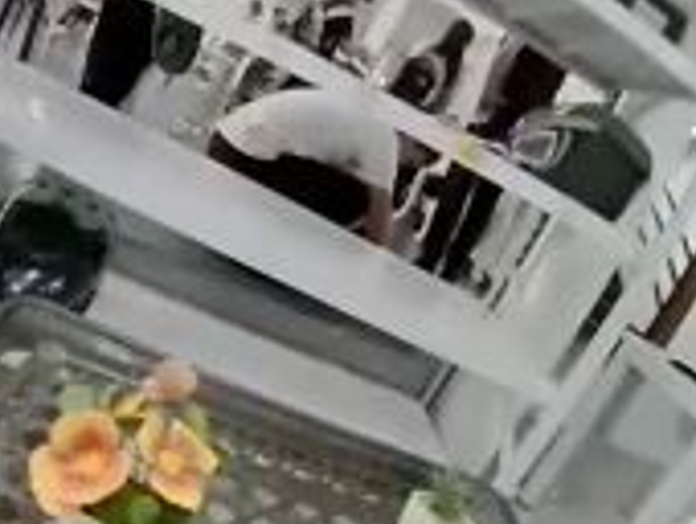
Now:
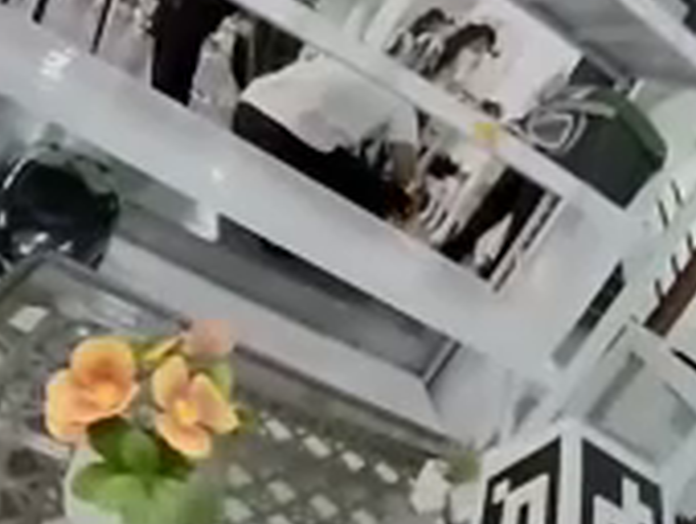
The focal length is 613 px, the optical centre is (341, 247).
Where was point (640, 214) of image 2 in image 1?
[633, 225]
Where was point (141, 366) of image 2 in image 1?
[125, 425]
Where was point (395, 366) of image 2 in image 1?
[393, 389]
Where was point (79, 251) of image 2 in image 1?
[69, 289]
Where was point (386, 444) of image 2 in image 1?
[379, 473]
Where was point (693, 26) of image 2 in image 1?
[674, 36]
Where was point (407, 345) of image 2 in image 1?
[404, 369]
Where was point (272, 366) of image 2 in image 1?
[262, 402]
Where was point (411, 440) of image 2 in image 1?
[406, 466]
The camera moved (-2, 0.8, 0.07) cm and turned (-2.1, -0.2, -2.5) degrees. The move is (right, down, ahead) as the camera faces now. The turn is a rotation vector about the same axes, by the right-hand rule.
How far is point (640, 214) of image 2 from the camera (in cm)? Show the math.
Match in image 1: (633, 225)
Lens distortion: too large to triangulate
Depth ~ 150.7 cm
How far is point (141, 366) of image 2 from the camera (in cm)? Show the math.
Match in image 1: (125, 425)
Lens distortion: too large to triangulate
Depth ~ 32.1 cm
